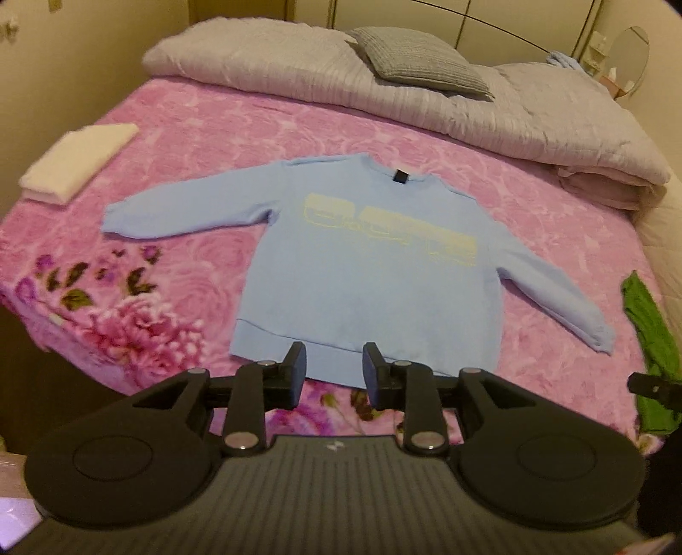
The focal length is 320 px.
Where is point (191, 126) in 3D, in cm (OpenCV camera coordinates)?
(-39.5, -41.4, 74.1)

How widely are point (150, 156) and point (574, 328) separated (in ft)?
3.483

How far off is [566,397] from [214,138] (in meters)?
0.981

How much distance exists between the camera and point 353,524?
40 millimetres

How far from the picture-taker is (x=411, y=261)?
57.5 cm

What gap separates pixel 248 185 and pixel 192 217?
0.140 meters

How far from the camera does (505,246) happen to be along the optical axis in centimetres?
62.0

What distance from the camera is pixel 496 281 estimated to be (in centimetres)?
56.1

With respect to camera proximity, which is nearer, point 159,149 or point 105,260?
point 105,260

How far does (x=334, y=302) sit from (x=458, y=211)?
373mm

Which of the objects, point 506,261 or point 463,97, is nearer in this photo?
point 506,261

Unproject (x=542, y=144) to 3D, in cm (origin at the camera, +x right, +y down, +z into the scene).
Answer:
(59.4, -37.9, 70.7)

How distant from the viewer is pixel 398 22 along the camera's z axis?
1.537 m

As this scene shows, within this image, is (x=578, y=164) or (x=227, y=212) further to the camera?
(x=578, y=164)

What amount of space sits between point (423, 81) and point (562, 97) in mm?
534

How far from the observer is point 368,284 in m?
0.536

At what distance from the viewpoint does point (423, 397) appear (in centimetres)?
8.0

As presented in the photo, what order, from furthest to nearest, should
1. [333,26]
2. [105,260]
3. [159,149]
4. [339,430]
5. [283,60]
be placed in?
1. [333,26]
2. [283,60]
3. [159,149]
4. [105,260]
5. [339,430]

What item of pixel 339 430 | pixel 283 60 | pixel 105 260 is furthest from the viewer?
pixel 283 60

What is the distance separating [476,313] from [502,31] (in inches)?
77.11

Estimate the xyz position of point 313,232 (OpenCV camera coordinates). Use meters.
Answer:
(-0.040, -0.082, 0.586)

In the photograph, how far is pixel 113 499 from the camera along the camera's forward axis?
0.036 meters

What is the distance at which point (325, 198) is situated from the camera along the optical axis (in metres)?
0.640
